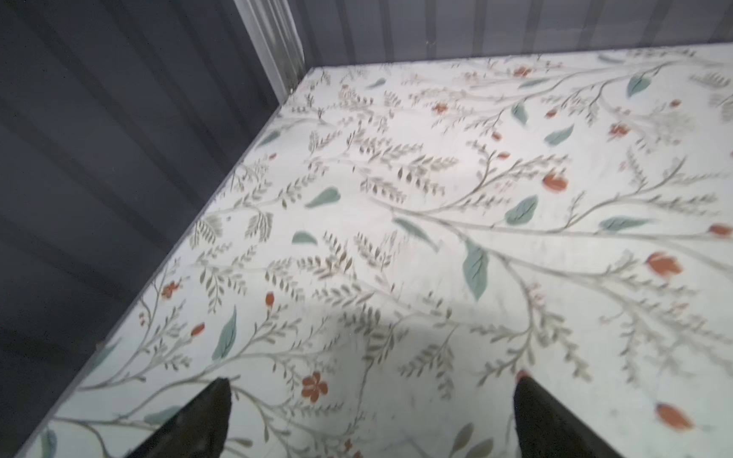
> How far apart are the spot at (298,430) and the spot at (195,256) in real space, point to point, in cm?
15.4
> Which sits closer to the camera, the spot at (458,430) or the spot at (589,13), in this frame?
spot at (458,430)
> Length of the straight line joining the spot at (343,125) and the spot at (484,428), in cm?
26.3
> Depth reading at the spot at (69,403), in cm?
18.0
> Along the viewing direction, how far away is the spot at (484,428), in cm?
13.0
